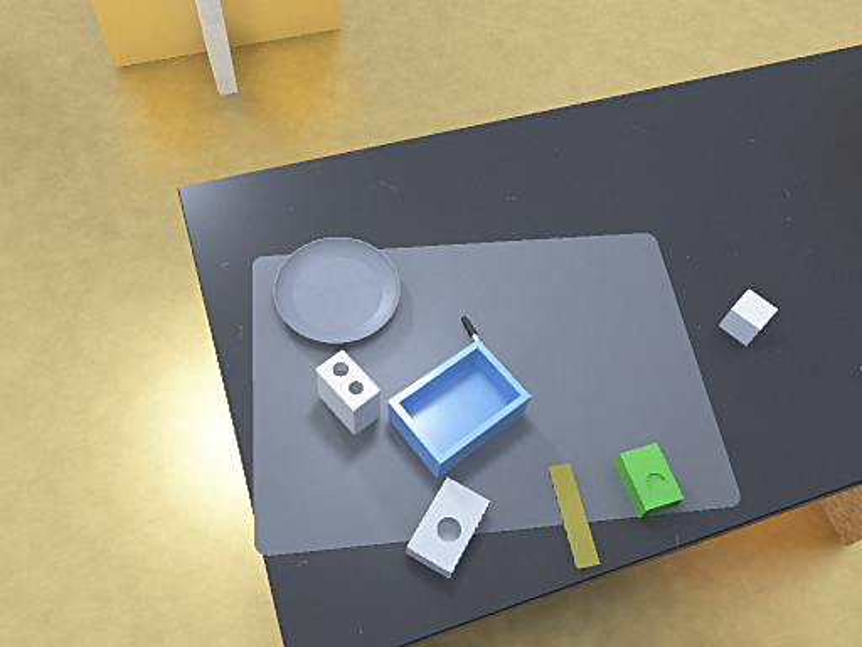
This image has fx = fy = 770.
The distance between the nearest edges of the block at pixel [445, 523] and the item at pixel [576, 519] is 8 centimetres.
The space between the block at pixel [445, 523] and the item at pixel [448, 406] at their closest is 1 centimetre.
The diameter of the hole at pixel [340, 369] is 2 centimetres.
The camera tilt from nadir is 31 degrees.
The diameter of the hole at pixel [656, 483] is 2 centimetres.
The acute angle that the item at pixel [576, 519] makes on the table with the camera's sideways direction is 79 degrees.
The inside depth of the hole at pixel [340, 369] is 2 centimetres.
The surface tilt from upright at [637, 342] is 90 degrees.
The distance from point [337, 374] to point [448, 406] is 13 centimetres.
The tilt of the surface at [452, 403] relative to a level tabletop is 0 degrees.
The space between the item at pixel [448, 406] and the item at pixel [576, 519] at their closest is 6 centimetres.
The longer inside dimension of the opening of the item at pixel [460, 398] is 11 centimetres.
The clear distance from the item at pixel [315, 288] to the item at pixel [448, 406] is 9 centimetres.
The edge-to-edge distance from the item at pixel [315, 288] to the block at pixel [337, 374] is 4 centimetres.
